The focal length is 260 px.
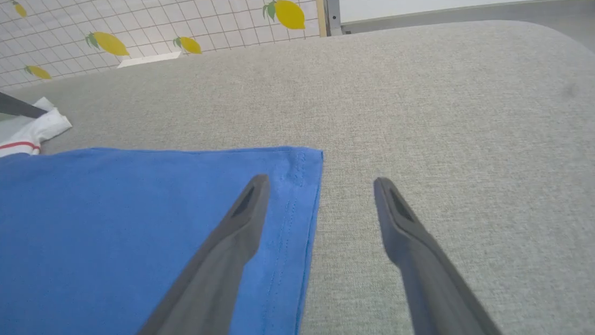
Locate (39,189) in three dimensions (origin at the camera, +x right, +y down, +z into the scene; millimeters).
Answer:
(-210, 18, 218)

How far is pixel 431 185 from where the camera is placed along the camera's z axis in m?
0.17

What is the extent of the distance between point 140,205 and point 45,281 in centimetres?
7.0

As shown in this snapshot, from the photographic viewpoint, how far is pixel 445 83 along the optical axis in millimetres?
224

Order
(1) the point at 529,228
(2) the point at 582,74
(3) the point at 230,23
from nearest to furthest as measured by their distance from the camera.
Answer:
(1) the point at 529,228
(2) the point at 582,74
(3) the point at 230,23

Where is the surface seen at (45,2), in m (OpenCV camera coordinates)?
(-0.651, -0.424, 0.659)

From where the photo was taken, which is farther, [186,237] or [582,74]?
[582,74]

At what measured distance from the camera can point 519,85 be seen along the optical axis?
0.21m

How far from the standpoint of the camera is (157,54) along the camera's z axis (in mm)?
766

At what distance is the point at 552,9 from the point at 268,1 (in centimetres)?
89.8

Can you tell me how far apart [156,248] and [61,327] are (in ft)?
0.21

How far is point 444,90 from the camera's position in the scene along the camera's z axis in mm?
219

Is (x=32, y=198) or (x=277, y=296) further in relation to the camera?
(x=32, y=198)

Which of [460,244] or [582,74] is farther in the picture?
[582,74]

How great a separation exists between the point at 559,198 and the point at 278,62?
0.26 meters

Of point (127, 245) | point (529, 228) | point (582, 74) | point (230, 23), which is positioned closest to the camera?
point (529, 228)

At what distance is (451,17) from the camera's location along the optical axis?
78.3 cm

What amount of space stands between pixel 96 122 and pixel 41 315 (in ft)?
0.58

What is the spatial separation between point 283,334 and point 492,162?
0.558 ft

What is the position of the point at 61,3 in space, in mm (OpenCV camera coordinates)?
(-606, -421, 660)

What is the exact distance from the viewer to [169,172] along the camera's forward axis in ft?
0.68

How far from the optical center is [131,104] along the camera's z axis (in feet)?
0.90

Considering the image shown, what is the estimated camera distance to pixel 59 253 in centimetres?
18.0
